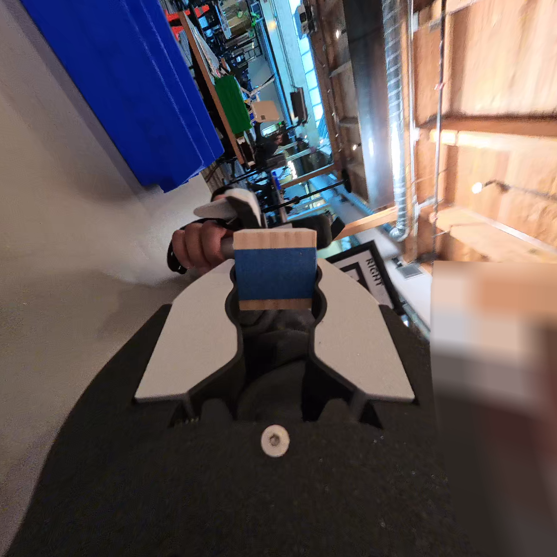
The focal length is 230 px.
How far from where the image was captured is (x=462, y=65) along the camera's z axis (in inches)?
113.38

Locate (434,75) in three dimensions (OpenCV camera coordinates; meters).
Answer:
(2.159, -2.804, 3.229)

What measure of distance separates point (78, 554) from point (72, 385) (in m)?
0.186

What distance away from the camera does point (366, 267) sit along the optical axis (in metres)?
0.745

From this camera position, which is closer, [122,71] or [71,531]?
[71,531]

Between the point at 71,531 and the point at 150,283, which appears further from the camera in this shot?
the point at 150,283

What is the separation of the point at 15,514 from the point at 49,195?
0.221m

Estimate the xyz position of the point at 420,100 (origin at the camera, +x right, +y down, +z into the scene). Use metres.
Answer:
(2.095, -2.631, 3.455)

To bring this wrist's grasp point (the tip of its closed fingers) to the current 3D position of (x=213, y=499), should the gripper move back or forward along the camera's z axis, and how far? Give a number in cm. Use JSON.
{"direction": "back", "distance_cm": 10.2}

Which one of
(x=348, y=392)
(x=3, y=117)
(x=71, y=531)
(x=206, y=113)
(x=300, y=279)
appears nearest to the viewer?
(x=71, y=531)

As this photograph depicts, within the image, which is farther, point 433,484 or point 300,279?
point 300,279

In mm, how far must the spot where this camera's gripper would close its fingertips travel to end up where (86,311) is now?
178

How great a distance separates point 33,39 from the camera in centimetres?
24.3

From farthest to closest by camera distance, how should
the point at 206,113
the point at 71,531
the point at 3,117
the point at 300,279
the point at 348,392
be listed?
the point at 206,113, the point at 3,117, the point at 300,279, the point at 348,392, the point at 71,531

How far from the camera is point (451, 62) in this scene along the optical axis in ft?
9.937

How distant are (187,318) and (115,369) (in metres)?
0.025

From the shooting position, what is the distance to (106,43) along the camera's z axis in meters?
0.255

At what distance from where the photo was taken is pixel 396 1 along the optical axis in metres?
2.553

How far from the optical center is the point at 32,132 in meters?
0.208

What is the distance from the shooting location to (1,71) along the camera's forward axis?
200 millimetres

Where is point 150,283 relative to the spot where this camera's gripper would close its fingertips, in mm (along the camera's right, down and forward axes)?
(-159, 16, 149)

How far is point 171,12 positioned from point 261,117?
161.46 inches

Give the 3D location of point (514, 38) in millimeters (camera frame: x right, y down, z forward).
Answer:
(2289, -2331, 2269)

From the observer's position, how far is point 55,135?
0.754 feet

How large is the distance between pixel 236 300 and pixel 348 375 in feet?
0.178

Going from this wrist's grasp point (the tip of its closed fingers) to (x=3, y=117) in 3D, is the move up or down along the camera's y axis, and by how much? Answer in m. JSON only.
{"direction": "up", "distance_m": 0.120}

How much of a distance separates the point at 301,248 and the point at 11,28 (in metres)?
0.366
